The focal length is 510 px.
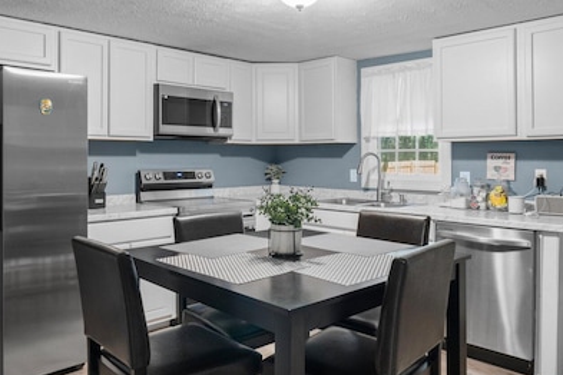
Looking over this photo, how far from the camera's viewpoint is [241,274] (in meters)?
1.77

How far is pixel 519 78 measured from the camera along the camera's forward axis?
10.8 feet

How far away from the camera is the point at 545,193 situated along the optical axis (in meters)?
3.53

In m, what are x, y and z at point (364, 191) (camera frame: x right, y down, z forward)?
(0.74, 0.02, 4.66)

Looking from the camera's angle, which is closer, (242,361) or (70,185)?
(242,361)

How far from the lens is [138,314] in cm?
161

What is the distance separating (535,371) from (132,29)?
10.7ft

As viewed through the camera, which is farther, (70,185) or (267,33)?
(267,33)

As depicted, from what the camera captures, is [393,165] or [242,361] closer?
[242,361]

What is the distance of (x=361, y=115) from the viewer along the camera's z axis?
183 inches

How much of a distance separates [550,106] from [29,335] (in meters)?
3.33

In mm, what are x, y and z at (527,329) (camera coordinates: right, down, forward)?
(1395, 800, 3044)

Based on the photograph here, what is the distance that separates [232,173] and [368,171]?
50.8 inches

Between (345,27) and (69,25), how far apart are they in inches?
73.0

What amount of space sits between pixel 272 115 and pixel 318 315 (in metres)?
3.37

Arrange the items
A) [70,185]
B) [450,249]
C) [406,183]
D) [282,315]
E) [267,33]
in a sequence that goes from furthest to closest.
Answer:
[406,183] > [267,33] > [70,185] > [450,249] > [282,315]

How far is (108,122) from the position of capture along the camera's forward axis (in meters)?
3.61

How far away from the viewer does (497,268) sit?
3.11 metres

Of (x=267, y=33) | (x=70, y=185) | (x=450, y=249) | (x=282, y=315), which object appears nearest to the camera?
(x=282, y=315)

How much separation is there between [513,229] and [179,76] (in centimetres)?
265

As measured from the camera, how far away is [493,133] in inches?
136

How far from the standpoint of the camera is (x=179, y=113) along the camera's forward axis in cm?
402

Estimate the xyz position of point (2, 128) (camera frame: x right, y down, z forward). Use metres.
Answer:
(-1.50, -0.32, 2.67)
